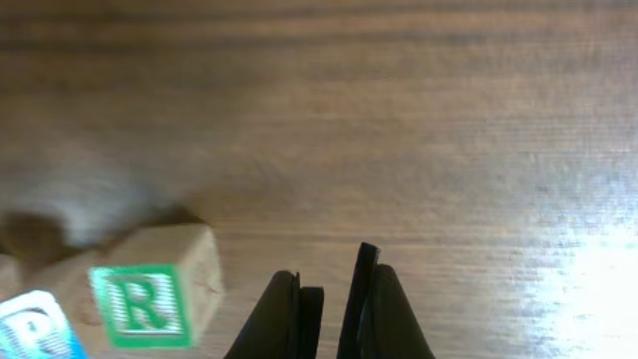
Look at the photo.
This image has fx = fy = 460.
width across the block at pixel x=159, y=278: 4.3 cm
